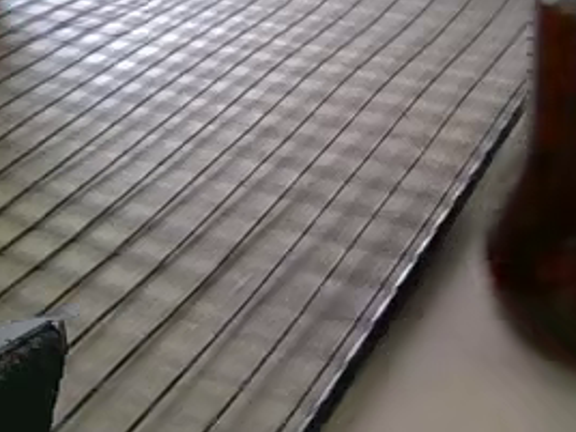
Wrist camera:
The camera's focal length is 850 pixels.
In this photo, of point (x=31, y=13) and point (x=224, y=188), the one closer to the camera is point (x=224, y=188).
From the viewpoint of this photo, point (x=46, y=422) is 95 millimeters away.
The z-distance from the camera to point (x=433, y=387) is 159 millimeters.
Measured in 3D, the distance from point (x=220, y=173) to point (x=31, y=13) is 144 millimeters.
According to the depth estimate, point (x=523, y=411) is 153 millimeters from the camera.
